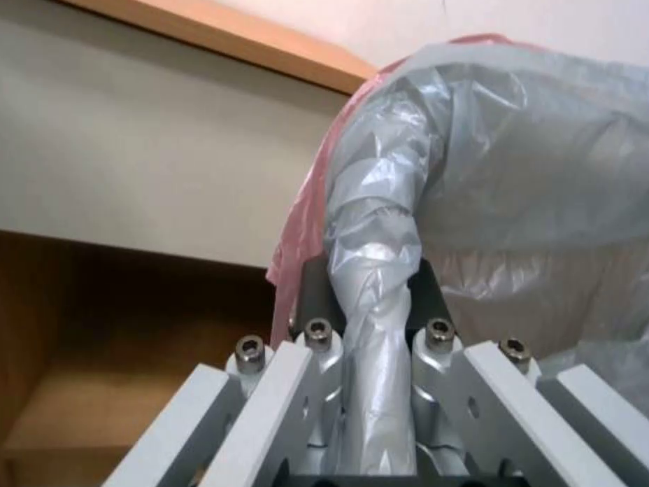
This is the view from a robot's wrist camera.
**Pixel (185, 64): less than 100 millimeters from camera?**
No.

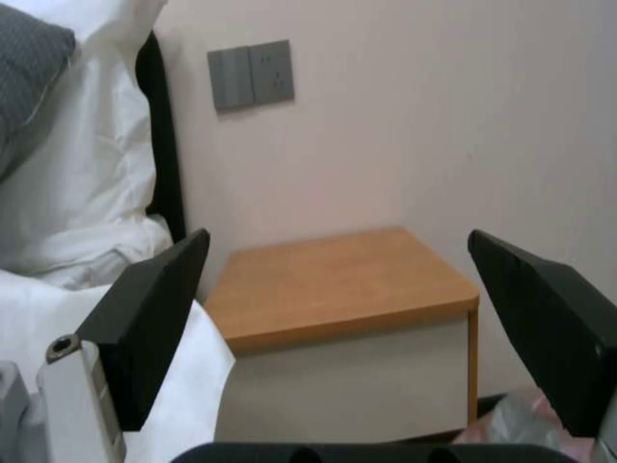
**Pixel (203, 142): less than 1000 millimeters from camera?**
Yes.

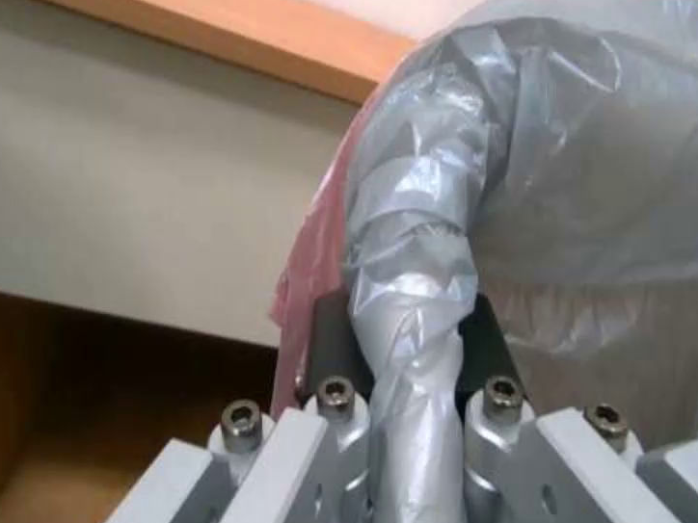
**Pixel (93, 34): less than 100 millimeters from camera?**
No.

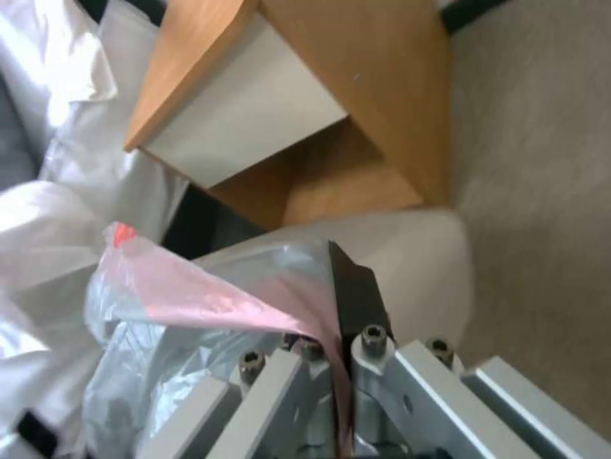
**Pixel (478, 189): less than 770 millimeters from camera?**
Yes.

